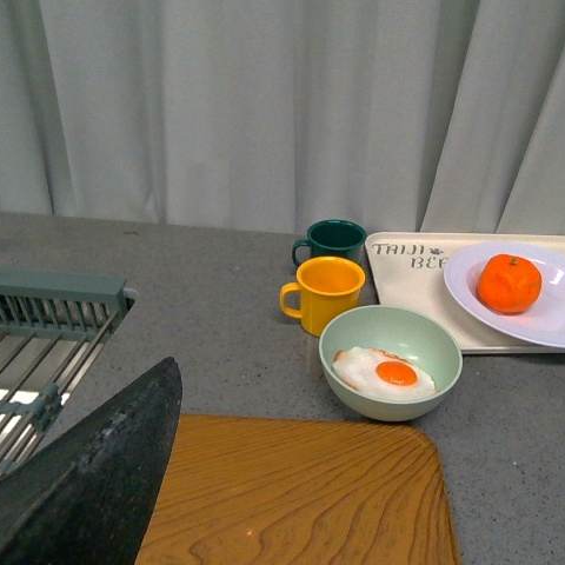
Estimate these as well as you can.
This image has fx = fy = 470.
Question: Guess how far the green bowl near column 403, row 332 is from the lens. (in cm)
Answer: 50.5 centimeters

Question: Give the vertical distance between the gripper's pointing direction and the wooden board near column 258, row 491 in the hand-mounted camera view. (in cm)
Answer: Down 25.4 centimeters

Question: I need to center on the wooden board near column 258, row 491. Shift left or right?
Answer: Left

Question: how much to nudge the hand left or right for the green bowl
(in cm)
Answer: Right 6.9 centimeters

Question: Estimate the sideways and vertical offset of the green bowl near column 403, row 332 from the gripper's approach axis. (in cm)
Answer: Right 6.9 centimeters and down 22.6 centimeters

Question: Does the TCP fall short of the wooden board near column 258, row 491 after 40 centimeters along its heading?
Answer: No

